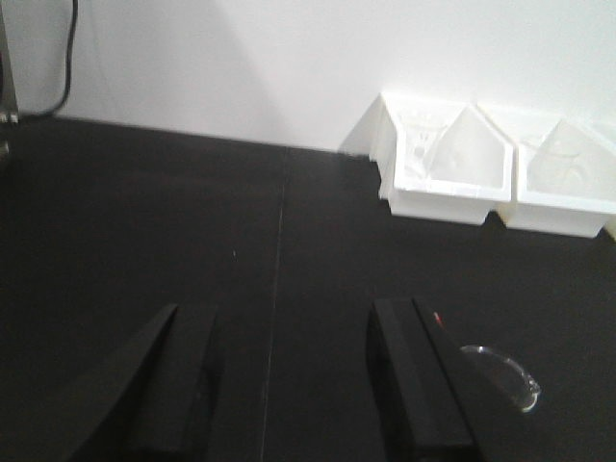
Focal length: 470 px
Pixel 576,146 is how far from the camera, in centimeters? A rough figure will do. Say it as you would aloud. Seventy-two centimetres
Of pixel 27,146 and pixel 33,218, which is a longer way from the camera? Pixel 27,146
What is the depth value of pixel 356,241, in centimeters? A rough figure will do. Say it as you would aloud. Fifty-seven centimetres
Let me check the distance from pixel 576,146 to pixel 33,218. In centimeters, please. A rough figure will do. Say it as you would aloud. Seventy-four centimetres
